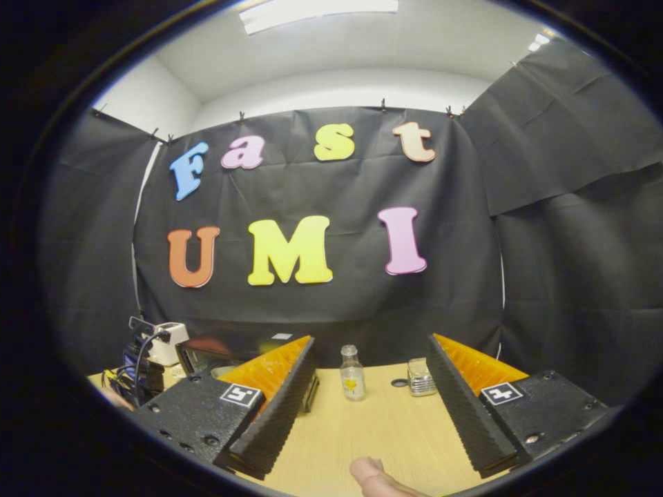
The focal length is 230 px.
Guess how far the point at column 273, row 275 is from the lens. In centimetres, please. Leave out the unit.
88.7
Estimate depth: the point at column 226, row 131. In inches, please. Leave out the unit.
39.8
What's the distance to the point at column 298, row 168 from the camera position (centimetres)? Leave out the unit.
96.2
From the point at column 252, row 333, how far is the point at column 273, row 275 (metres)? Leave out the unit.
0.297
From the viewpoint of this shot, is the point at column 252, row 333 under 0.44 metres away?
No.
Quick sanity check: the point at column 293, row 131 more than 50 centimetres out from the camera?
Yes.
